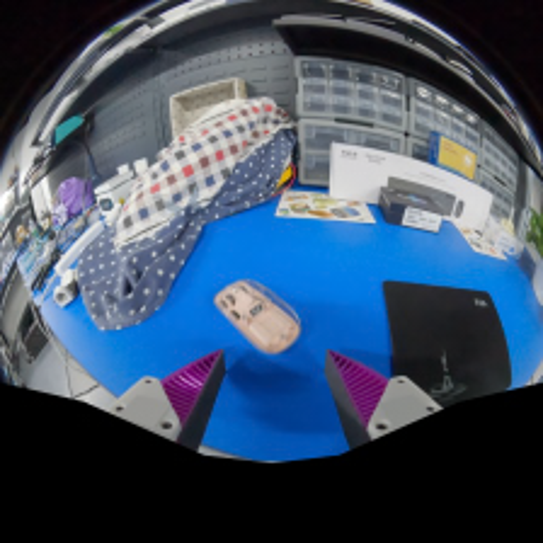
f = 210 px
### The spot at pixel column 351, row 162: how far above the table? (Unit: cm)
10.4

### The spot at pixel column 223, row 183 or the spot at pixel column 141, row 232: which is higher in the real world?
spot at pixel column 223, row 183

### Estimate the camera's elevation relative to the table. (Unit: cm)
20.1

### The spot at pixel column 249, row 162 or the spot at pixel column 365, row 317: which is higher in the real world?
spot at pixel column 249, row 162

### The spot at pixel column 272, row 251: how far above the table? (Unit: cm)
0.0

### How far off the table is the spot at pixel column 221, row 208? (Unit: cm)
2.5

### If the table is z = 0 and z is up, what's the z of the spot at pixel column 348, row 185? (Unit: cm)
4.4

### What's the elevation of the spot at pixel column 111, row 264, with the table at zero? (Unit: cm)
1.6

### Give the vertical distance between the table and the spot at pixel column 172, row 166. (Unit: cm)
13.7

